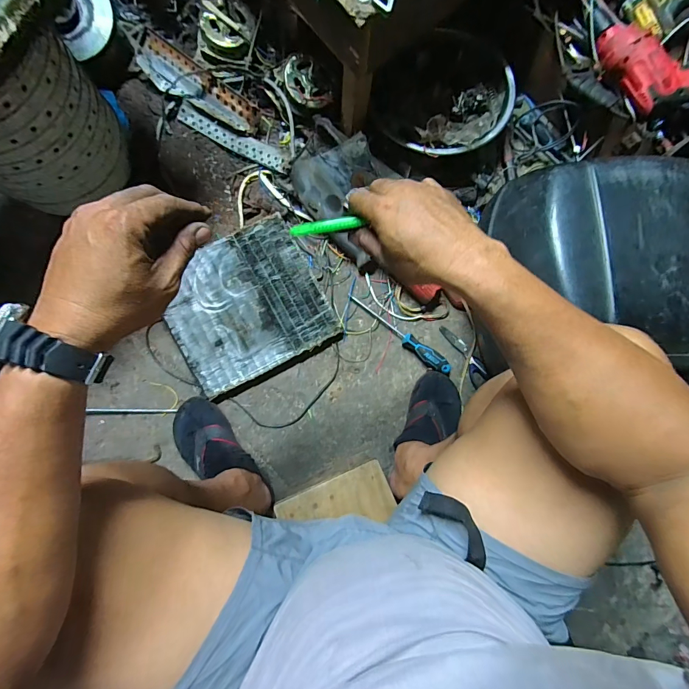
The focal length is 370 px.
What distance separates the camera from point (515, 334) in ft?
0.96

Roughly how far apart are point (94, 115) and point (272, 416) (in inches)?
23.94

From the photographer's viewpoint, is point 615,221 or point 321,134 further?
point 321,134

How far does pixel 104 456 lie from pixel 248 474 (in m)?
0.32

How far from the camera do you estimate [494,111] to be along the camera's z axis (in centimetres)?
74.4

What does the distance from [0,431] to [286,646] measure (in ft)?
0.92

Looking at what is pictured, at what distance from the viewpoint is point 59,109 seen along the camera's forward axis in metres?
0.54

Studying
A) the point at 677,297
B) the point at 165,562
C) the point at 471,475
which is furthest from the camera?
the point at 677,297

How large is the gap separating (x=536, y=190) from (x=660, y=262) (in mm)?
188

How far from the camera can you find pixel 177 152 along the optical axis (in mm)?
782

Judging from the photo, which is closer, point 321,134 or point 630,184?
point 630,184

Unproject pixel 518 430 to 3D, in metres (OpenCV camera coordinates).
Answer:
(0.182, 0.089, 0.384)

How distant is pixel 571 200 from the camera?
0.52 meters

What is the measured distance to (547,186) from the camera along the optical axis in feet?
1.74

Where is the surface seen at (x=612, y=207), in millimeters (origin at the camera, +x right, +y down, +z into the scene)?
(370, -188, 507)

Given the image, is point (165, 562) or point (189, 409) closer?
point (165, 562)

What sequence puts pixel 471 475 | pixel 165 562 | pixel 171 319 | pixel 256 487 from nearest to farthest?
pixel 165 562 → pixel 471 475 → pixel 256 487 → pixel 171 319

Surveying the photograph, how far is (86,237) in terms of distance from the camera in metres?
0.24

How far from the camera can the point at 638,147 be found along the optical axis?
2.424 ft

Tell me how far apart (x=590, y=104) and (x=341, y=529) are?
35.19 inches

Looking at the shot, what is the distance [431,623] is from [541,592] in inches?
6.59

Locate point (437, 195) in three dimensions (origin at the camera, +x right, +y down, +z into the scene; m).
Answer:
(0.082, -0.131, 0.323)

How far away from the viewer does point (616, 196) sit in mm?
509
